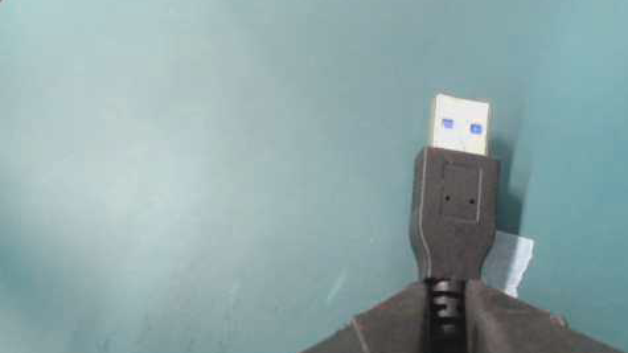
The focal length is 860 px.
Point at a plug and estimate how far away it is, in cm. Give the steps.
Pixel: (454, 200)
Edge pixels: (414, 186), (496, 191)
Apparent size = √((496 - 414)² + (191 - 186)²) = 82 px
Actual size ≈ 1.5 cm
Distance from the camera = focal length · actual size / apparent size = 860 · 1.5 / 82 = 15.7 cm
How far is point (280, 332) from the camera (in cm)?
16.2
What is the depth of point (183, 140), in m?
0.172
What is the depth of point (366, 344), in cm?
11.6
